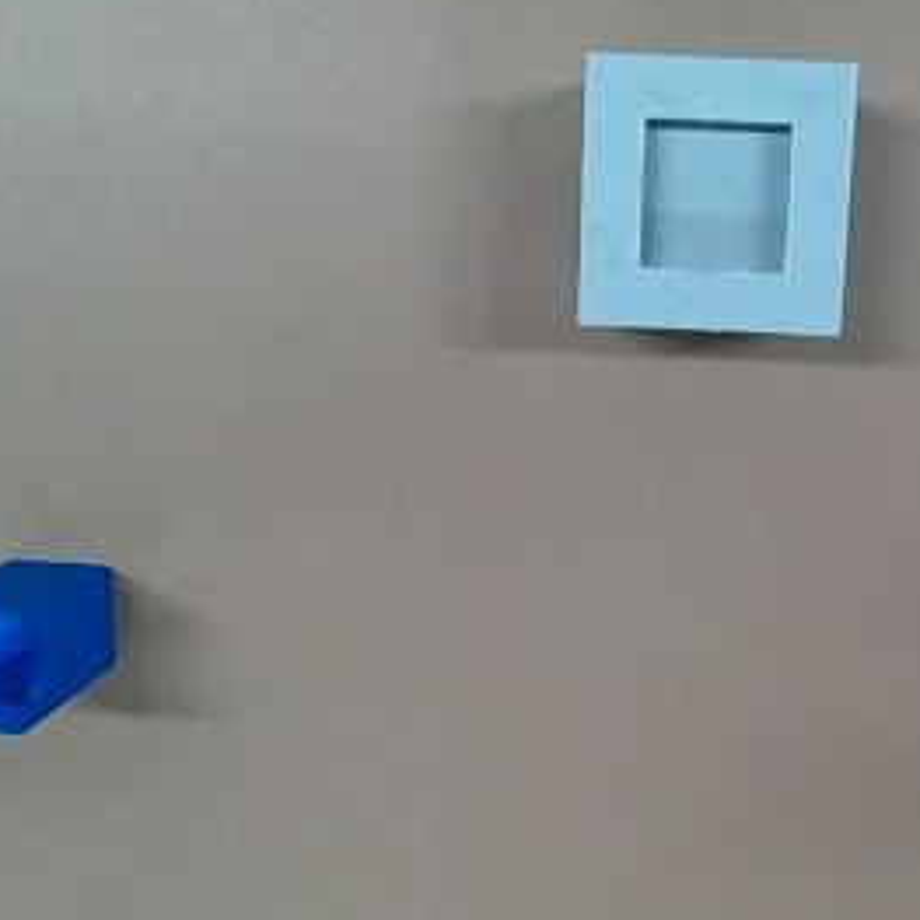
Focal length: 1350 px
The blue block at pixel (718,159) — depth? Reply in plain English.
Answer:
The picture puts the blue block at pixel (718,159) at a depth of 18.1 inches.
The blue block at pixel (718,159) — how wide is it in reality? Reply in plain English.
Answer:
The real-world width of the blue block at pixel (718,159) is close to 3.5 inches.
